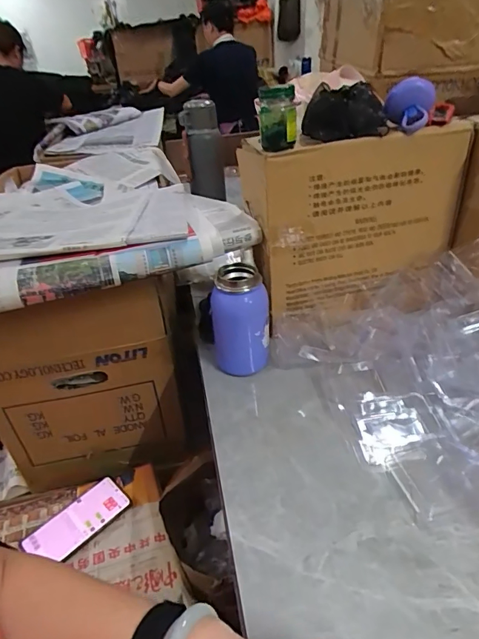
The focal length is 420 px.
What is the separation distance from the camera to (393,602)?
0.346 meters

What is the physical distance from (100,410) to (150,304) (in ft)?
0.768

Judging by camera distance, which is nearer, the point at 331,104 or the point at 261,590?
the point at 261,590

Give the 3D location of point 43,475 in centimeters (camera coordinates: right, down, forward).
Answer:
(-37.6, 30.0, 81.7)

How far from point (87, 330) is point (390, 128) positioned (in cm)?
52.0

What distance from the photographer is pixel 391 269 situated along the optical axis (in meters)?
0.638

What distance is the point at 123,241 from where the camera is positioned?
545 mm

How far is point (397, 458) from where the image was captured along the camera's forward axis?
0.461 metres

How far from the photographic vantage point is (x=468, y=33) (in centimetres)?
70.0

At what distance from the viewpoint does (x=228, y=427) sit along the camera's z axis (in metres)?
0.517

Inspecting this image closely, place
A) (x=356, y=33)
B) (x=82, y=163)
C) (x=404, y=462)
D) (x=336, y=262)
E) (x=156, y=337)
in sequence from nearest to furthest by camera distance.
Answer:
(x=404, y=462)
(x=336, y=262)
(x=156, y=337)
(x=356, y=33)
(x=82, y=163)

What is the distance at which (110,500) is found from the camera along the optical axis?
2.396 feet

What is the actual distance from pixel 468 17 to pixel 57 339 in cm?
83.3

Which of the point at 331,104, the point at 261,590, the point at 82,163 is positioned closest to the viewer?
the point at 261,590

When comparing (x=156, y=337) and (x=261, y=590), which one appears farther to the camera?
(x=156, y=337)

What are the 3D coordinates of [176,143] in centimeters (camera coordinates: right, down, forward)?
(-22.8, -64.0, 154.3)

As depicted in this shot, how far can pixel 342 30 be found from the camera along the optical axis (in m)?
0.968

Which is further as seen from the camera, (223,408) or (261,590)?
(223,408)

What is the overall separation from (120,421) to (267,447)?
0.389 metres

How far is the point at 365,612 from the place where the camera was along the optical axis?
342 millimetres

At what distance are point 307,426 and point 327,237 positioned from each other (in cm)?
25.7

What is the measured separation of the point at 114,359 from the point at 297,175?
1.336 feet

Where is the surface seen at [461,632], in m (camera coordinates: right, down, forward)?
(0.172, 0.242, 0.329)
